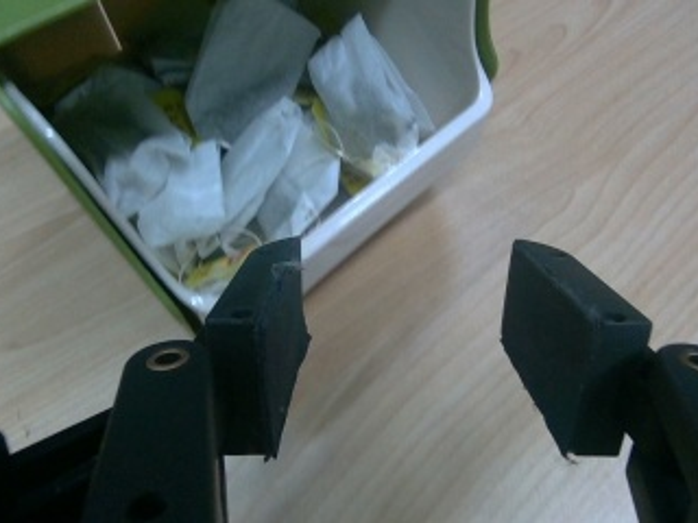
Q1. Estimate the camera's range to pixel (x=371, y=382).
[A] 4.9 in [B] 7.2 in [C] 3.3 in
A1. [B] 7.2 in

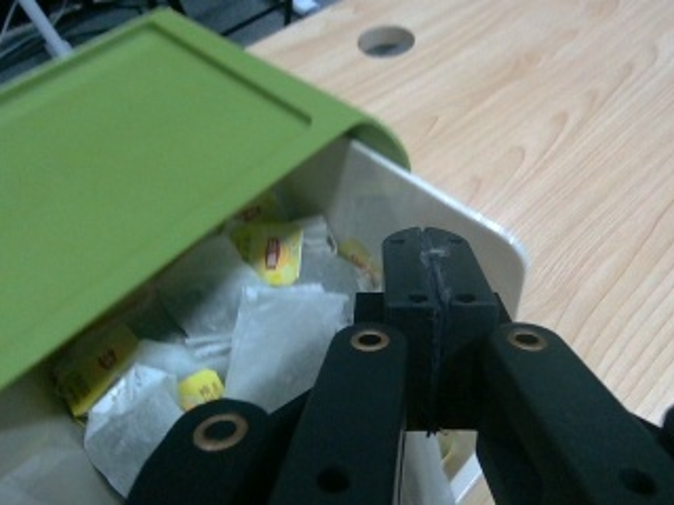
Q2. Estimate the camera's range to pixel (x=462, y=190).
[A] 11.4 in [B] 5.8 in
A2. [A] 11.4 in

